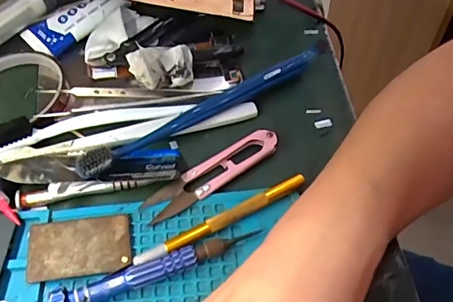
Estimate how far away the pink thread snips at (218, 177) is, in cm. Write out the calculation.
Opposite edges: (143, 209), (273, 131)
Actual size across the line of sight ≈ 10.0 cm
Size in the image = √((273 - 143)² + (209 - 131)²) = 152 px
Focal length ≈ 450 px
Distance = focal length · actual size / size in the image = 450 · 10.0 / 152 = 29.6 cm
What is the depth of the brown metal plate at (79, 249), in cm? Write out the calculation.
Opposite edges: (27, 255), (131, 243)
Actual size across the line of sight ≈ 6.3 cm
Size in the image = √((131 - 27)² + (255 - 243)²) = 105 px
Distance = focal length · actual size / size in the image = 450 · 6.3 / 105 = 27.0 cm
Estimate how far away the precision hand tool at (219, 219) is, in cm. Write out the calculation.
Opposite edges: (134, 265), (305, 179)
Actual size across the line of sight ≈ 11.6 cm
Size in the image = √((305 - 134)² + (265 - 179)²) = 191 px
Distance = focal length · actual size / size in the image = 450 · 11.6 / 191 = 27.3 cm
